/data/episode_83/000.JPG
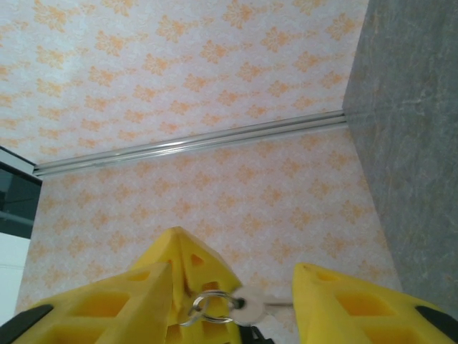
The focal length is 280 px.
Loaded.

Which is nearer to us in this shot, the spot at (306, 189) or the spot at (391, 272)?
The spot at (391, 272)
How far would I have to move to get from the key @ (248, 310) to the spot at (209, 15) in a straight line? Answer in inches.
Approximately 19.7 inches
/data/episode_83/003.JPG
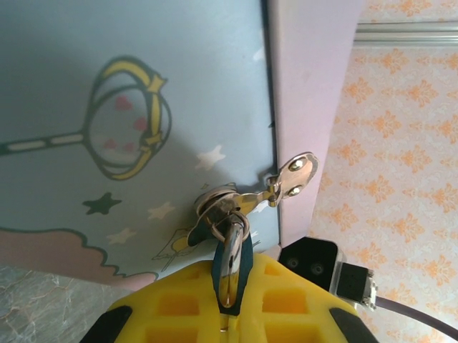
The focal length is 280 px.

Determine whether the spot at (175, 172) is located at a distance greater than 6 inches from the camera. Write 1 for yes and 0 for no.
0
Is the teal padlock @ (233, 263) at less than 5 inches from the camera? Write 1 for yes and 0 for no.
1
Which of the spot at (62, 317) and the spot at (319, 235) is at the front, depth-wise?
The spot at (62, 317)
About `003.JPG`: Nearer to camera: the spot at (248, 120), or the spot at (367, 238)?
The spot at (248, 120)
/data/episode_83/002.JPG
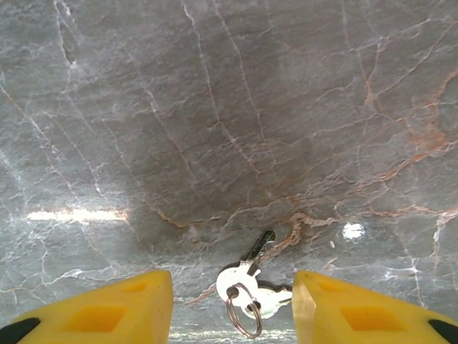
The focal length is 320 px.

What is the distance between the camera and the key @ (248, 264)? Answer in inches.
Approximately 4.2 inches
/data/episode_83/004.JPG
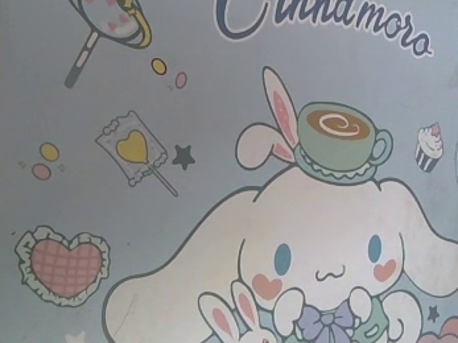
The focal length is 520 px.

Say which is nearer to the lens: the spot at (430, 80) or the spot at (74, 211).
The spot at (74, 211)
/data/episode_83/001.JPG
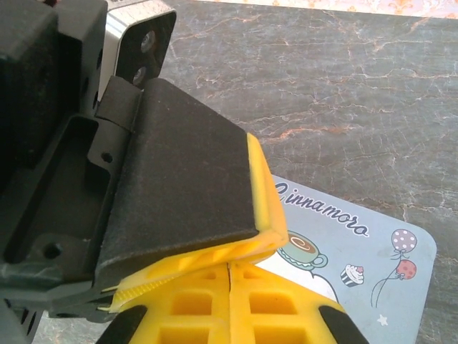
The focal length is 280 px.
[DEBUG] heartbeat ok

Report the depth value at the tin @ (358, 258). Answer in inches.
Approximately 7.7 inches
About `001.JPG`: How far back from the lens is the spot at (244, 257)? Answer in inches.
Approximately 3.3 inches
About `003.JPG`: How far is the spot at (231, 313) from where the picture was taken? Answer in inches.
Approximately 2.7 inches
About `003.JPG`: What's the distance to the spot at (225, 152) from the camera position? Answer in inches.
Approximately 2.6 inches
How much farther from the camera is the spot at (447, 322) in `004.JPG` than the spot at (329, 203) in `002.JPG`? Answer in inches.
3.1 inches
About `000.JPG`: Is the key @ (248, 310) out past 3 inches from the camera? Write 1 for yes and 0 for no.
1
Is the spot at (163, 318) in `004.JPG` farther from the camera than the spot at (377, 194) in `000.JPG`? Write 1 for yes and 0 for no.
0
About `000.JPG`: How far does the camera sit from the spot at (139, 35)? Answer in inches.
Approximately 20.2 inches
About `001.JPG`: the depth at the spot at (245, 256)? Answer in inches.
Approximately 3.2 inches
